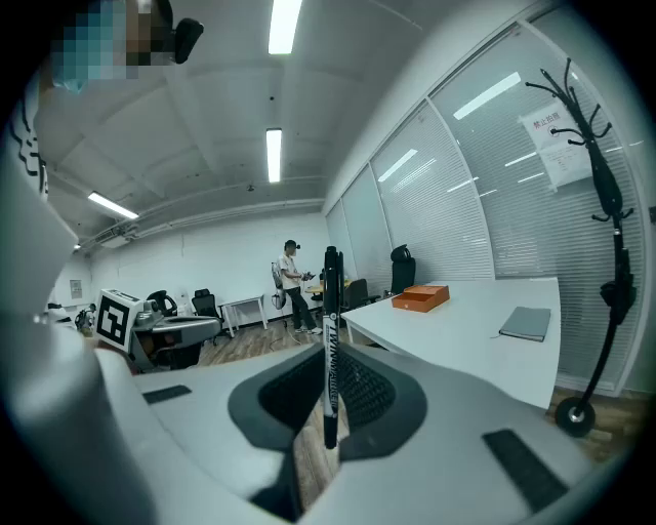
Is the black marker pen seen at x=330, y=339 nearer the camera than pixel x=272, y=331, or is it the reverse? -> The black marker pen seen at x=330, y=339
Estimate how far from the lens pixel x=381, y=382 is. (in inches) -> 2.5 inches
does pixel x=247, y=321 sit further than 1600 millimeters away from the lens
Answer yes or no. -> Yes
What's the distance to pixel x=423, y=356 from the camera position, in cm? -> 39.9 centimeters
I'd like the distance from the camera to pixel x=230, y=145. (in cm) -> 227.2 centimeters
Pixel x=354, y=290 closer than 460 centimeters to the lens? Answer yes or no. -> Yes
